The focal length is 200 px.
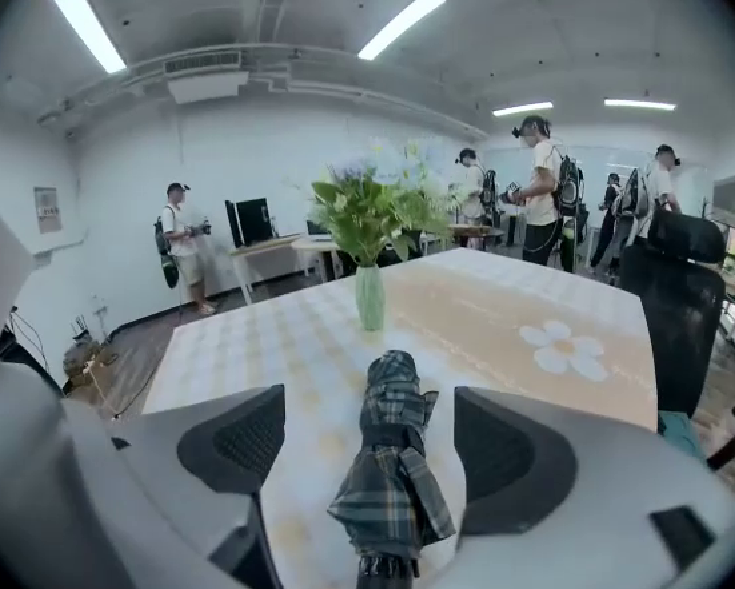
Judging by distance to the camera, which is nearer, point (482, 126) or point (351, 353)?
point (351, 353)

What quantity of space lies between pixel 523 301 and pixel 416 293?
294 mm

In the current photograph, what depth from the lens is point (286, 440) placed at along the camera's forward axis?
0.710 ft

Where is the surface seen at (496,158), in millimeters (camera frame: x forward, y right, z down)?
(4459, 3688, -3823)

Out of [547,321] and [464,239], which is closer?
[547,321]

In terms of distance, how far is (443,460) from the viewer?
0.599 ft

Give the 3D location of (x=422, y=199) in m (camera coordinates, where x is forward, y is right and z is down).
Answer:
(0.216, 0.064, -0.109)

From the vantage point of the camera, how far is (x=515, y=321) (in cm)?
39.1

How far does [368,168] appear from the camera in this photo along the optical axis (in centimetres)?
21.6

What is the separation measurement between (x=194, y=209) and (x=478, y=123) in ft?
23.660

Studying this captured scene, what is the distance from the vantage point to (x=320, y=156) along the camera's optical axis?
9.980 ft

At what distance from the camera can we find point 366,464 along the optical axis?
0.443 feet

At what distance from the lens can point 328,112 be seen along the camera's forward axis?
109.50 inches

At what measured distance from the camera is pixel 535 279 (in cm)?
56.9

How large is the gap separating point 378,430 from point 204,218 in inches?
140.96

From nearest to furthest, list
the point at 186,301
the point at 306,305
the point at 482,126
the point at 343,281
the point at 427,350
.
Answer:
the point at 427,350, the point at 306,305, the point at 343,281, the point at 186,301, the point at 482,126

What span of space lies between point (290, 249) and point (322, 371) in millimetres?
3380
